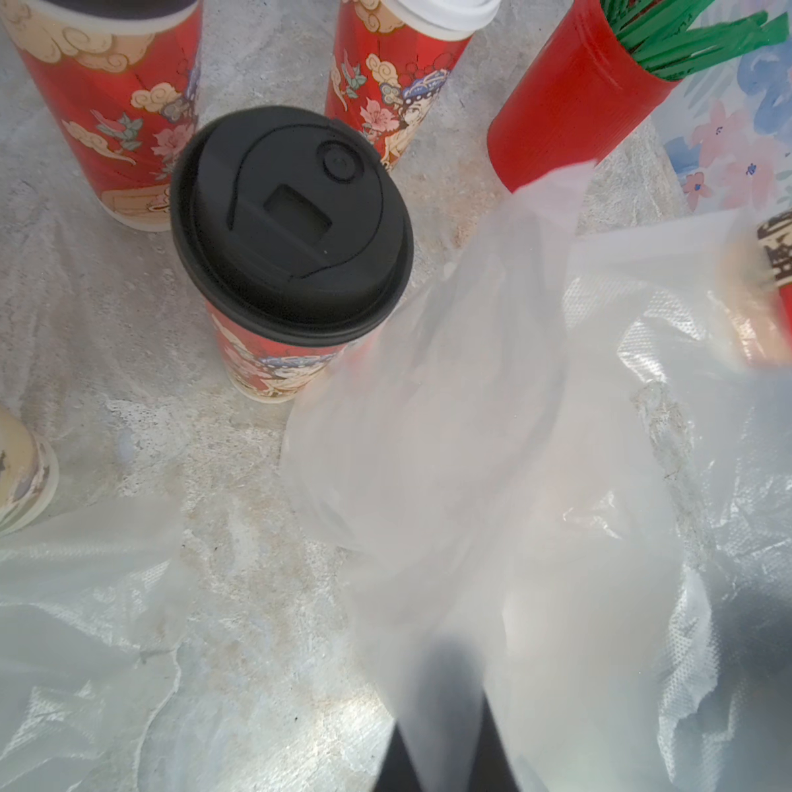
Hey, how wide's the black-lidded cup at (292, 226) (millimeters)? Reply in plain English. To fit around the black-lidded cup at (292, 226), the fingers should spread 80 mm.
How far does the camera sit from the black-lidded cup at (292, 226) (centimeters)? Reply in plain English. In camera coordinates, the black-lidded cup at (292, 226) has a depth of 15.5 cm.
